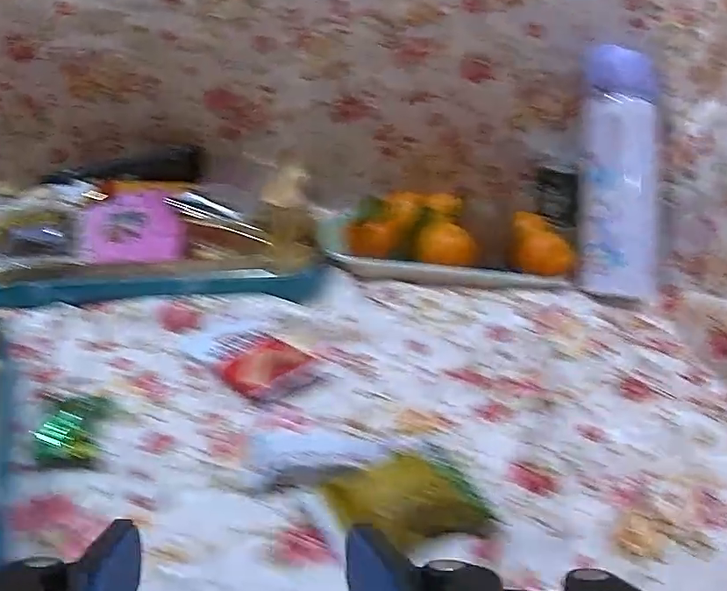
<question>Given 100 centimeters, is point column 505, row 221 nearer the camera than that? (Y/N)</question>
<answer>Y</answer>
<question>If you measured from the camera, how much farther would point column 495, row 184 be than point column 373, row 301?</question>
<answer>14.4 centimeters</answer>
<question>Distance from camera: which is greater, point column 423, row 517 or point column 391, row 393?</question>
<answer>Point column 391, row 393</answer>
<question>In this picture, how far from the camera is point column 535, row 409?</question>
<answer>33.7 centimeters</answer>
<question>How distant is point column 495, row 184 from point column 373, row 301?</question>
<answer>21.2 centimeters</answer>
<question>From the camera, how far is point column 81, row 162?</question>
<answer>56.5 centimeters</answer>
